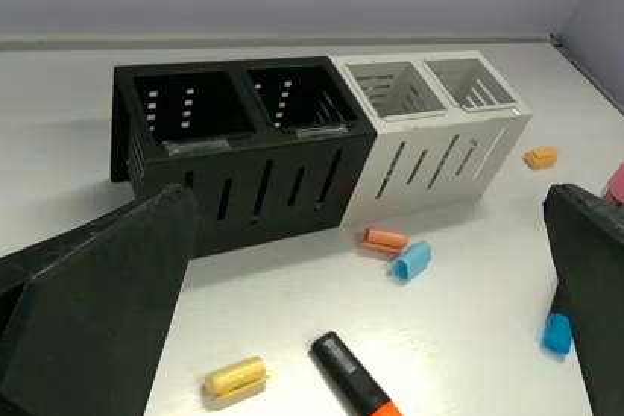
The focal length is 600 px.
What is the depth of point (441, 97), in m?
0.563
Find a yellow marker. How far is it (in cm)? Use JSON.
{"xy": [230, 380], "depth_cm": 41.5}
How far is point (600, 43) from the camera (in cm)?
102.3
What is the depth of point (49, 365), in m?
0.089
